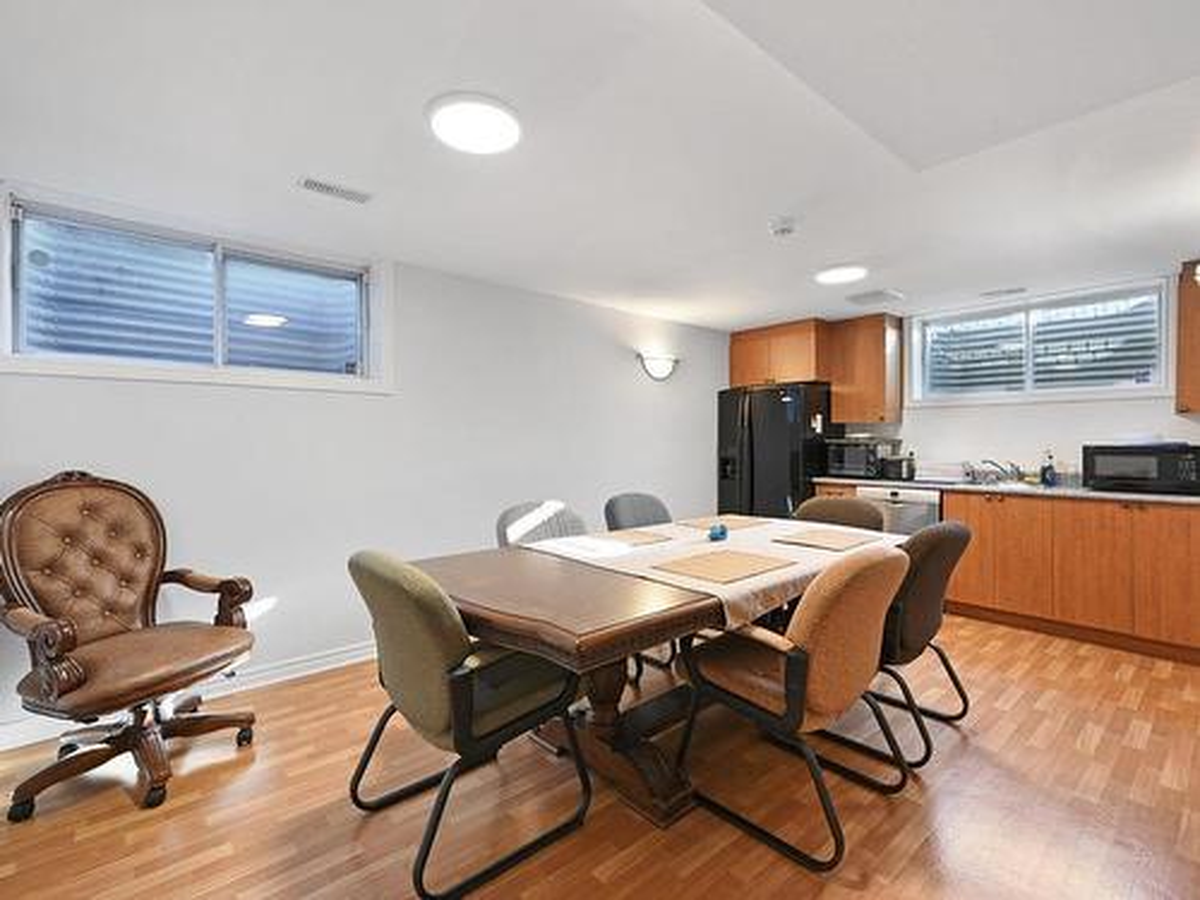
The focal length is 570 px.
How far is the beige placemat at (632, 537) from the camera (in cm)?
265.2
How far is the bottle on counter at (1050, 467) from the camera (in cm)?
396.9
